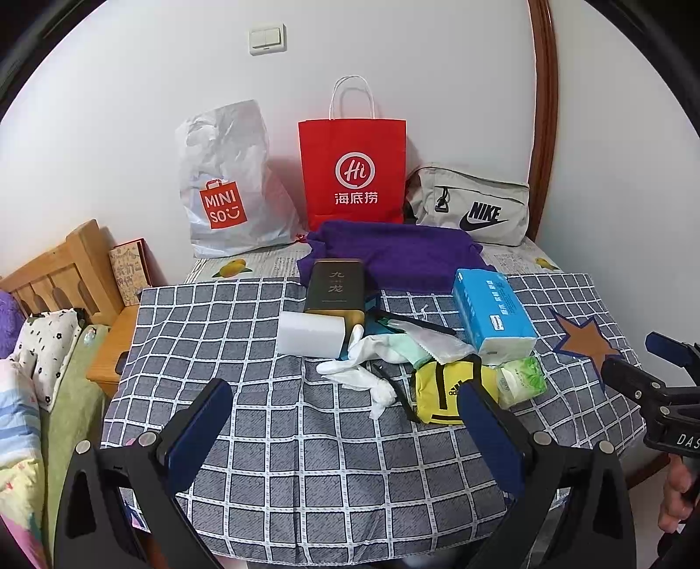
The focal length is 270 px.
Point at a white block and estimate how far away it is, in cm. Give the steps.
Position in the image: (311, 335)
Edge pixels: (277, 332), (344, 339)
Size in pixels = √((344 - 277)² + (339 - 332)²) = 67 px
Actual size ≈ 8.2 cm
Depth = focal length · actual size / size in pixels = 270 · 8.2 / 67 = 33.0 cm
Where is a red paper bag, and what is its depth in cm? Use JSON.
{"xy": [352, 171], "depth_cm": 53.3}
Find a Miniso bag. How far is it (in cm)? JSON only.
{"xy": [228, 180], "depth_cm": 43.3}
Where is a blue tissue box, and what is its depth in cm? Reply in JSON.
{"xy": [492, 313], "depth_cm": 32.2}
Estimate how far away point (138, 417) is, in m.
0.256
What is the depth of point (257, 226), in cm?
51.6
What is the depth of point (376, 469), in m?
0.233
